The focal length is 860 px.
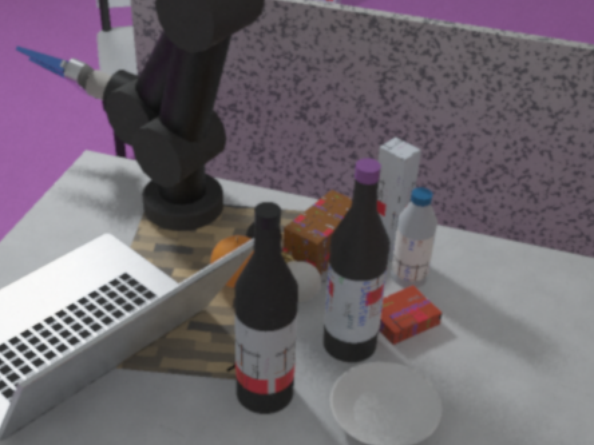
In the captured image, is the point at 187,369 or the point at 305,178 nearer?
the point at 187,369

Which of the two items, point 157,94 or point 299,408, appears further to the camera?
point 157,94

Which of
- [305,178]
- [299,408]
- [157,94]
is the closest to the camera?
[299,408]

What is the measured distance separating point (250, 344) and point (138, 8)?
874 mm

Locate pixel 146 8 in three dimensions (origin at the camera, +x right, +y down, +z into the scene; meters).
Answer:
(-0.287, -0.407, 1.650)

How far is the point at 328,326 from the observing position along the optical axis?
1166 mm

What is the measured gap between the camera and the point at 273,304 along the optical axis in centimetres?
98.6

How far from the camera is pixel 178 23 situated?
115.5cm

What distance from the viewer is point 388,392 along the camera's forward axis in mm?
1136

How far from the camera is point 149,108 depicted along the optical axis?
4.503 feet

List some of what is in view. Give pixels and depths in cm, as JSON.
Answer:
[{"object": "box", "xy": [407, 314], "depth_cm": 122.4}, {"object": "laptop", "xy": [59, 322], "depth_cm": 120.0}, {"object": "bottle", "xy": [357, 271], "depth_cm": 107.9}]

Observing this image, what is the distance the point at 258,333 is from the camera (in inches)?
39.80

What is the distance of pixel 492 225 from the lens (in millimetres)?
1696

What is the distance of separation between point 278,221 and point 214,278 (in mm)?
178

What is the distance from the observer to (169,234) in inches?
54.55

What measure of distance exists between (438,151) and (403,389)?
0.627m

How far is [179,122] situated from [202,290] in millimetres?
304

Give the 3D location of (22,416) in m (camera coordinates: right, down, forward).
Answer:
(-0.325, 0.229, 1.004)
